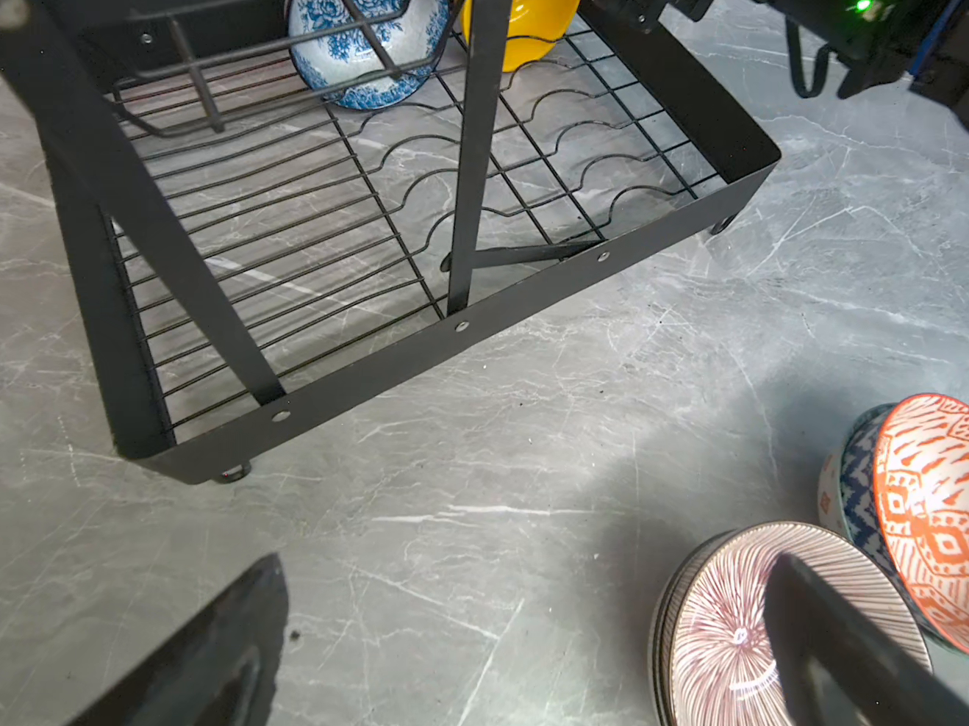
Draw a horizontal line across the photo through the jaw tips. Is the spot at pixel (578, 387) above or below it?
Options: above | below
above
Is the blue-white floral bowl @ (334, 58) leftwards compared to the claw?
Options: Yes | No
Yes
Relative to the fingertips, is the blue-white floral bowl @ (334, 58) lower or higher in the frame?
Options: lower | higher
higher
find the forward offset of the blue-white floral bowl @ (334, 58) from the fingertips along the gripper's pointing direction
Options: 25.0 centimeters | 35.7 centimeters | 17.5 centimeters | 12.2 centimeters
35.7 centimeters
